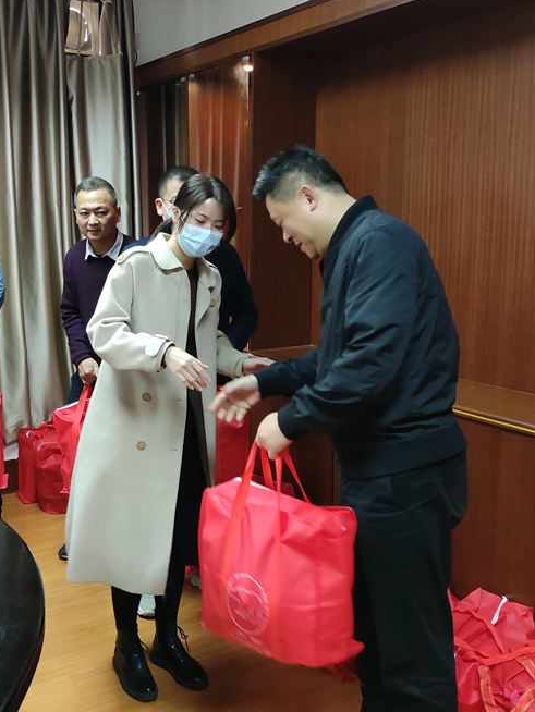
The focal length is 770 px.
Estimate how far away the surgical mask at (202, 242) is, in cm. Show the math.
Endpoints: (176, 238), (222, 238)
True size ≈ 13.4 cm
Size in the image = 222 - 176 = 46 px
Depth = focal length * true size / size in the image = 770 * 13.4 / 46 = 224.3 cm
